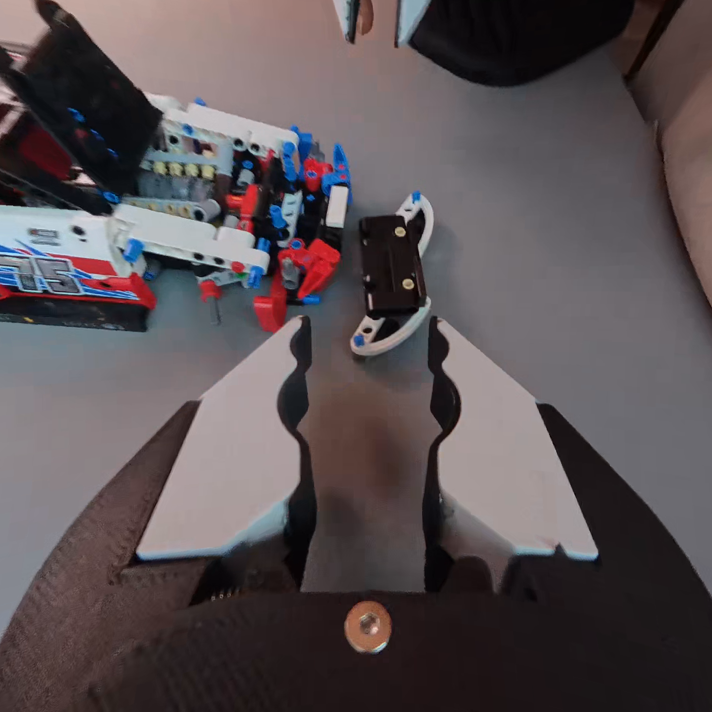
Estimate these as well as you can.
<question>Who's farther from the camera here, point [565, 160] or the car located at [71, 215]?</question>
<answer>Point [565, 160] is the more distant one.</answer>
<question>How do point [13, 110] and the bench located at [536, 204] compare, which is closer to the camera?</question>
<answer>Looks like point [13, 110].</answer>
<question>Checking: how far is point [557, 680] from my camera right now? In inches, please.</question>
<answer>Estimated at 1.7 in.</answer>
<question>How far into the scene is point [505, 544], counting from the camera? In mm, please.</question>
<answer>Depth: 62 mm.</answer>
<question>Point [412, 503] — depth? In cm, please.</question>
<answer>Maybe 15.2 cm.</answer>
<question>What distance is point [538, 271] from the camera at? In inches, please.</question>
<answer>That's 8.0 in.</answer>
